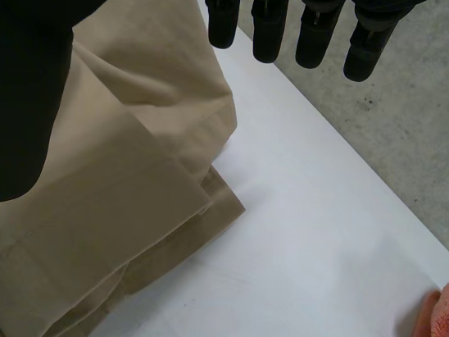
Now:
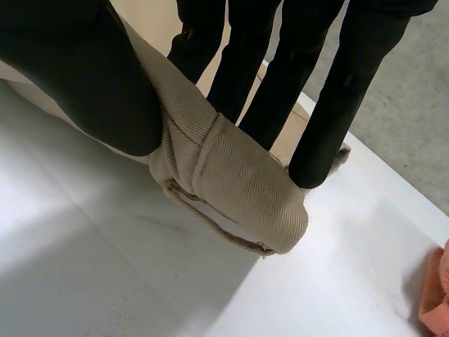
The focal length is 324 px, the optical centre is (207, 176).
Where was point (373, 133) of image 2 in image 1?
[387, 164]
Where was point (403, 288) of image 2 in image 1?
[395, 329]
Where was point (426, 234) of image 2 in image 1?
[427, 273]
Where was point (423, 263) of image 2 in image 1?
[418, 305]
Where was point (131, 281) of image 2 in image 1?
[144, 306]
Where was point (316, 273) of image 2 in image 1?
[312, 309]
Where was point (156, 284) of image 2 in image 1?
[165, 310]
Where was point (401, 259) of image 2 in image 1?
[397, 299]
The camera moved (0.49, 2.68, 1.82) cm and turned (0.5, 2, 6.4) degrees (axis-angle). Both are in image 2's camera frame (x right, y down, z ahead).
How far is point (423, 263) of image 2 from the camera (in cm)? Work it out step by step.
Match in image 1: (418, 305)
Lens distortion: small
Corrected for the turn = (418, 305) rotated by (-0.5, -2, -6.4) degrees = (416, 282)
Parallax in y = 282 − 263 = 19 px
Pixels from centre = 282 − 176 = 106 px
Depth = (focal length × move down − pixels from centre × move ahead) / parallax = (324 × 2.68 − 106 × 1.82) / 19 = (868.32 − 192.92) / 19 = 675.4 / 19 = 35.5 cm
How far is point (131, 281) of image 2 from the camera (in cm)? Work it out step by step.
Match in image 1: (144, 306)
Lens distortion: small
Corrected for the turn = (144, 306) rotated by (-0.5, -2, -6.4) degrees = (147, 317)
Parallax in y = 317 − 281 = 36 px
Pixels from centre = 317 − 176 = 141 px
Depth = (focal length × move down − pixels from centre × move ahead) / parallax = (324 × 2.68 − 141 × 1.82) / 36 = (868.32 − 256.62) / 36 = 611.7 / 36 = 17.0 cm
